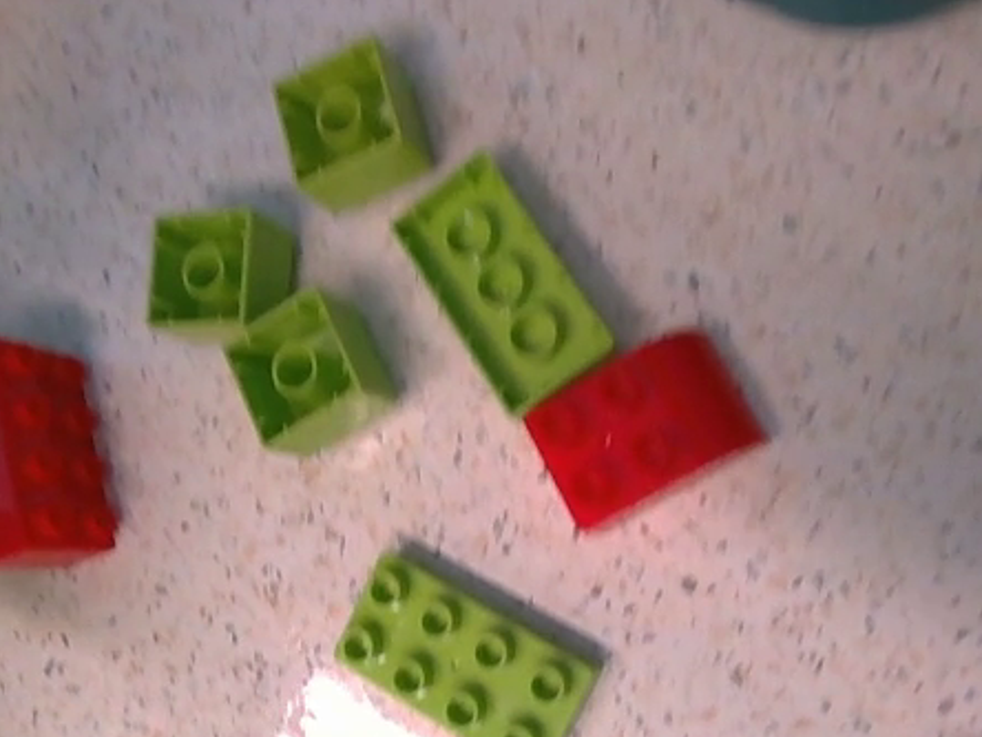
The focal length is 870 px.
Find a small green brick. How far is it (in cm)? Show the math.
Position in the image: (520, 310)
Opposite edges: (452, 317), (552, 248)
Apparent size = sqrt((552 - 452)^2 + (317 - 248)^2) = 121 px
Actual size ≈ 3.1 cm
Depth = focal length * actual size / apparent size = 870 * 3.1 / 121 = 22.3 cm
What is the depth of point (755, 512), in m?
0.21
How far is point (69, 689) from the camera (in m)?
0.26
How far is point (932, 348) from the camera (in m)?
0.20
